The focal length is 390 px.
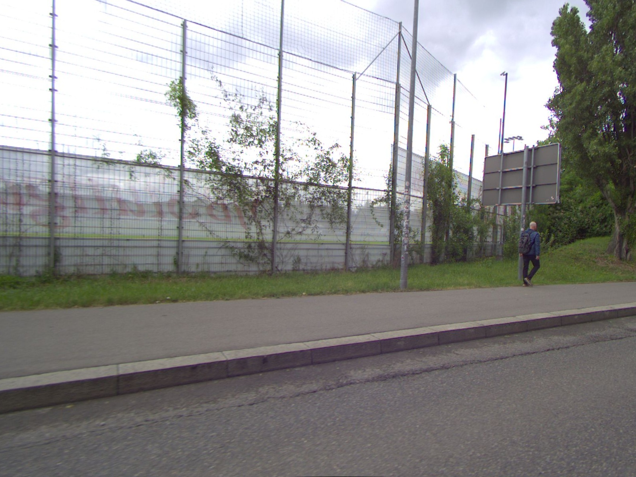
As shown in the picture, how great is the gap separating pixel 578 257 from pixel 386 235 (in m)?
10.7

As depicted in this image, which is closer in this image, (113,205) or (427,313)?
(427,313)

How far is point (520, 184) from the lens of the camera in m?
12.7

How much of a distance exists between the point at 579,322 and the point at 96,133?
34.6 ft

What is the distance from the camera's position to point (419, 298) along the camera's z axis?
798cm

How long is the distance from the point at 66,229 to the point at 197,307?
432cm

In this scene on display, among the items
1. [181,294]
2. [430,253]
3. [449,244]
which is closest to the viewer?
[181,294]

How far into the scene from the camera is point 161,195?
9.70 m

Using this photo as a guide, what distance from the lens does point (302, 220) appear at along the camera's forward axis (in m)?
11.7

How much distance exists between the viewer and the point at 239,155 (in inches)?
416

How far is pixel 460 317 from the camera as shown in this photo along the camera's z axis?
6.38 meters

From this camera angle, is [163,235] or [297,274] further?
[297,274]

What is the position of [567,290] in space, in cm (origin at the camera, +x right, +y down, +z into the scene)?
(648, 130, 974)

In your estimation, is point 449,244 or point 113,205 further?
point 449,244

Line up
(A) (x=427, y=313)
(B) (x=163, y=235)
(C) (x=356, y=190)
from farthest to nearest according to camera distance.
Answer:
(C) (x=356, y=190) > (B) (x=163, y=235) > (A) (x=427, y=313)

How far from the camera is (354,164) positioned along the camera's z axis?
12298 mm

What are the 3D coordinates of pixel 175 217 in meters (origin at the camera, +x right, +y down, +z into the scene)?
(-3.48, -0.50, 9.88)

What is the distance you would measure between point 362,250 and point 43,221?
27.5 ft

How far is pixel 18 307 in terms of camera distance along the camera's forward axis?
604cm

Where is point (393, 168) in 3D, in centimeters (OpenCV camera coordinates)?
(255, -227, 1305)

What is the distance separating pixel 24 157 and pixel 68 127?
100 centimetres

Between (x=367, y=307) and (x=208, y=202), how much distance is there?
5.36m

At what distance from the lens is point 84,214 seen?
29.2 feet
